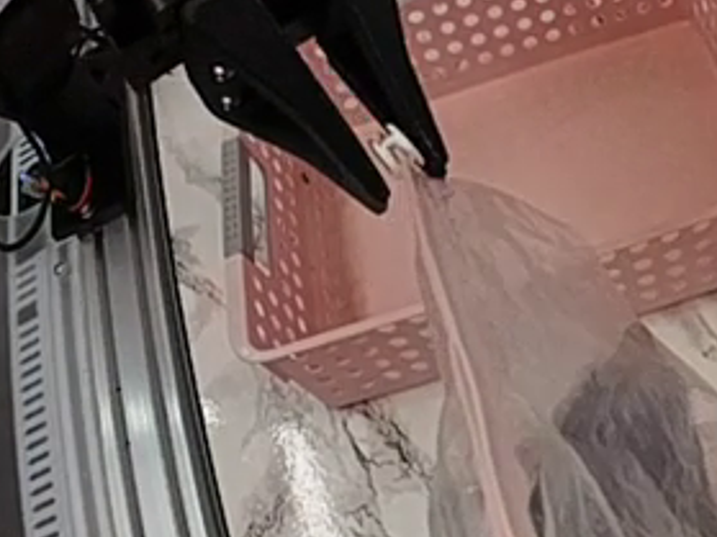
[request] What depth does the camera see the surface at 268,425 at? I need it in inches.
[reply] 19.0in
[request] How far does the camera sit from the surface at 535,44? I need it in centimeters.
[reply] 52.8cm
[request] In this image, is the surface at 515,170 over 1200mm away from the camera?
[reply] nope
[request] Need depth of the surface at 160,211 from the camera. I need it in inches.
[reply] 23.8in
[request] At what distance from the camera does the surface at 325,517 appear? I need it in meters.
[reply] 0.443m
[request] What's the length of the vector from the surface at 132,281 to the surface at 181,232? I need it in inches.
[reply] 1.8in
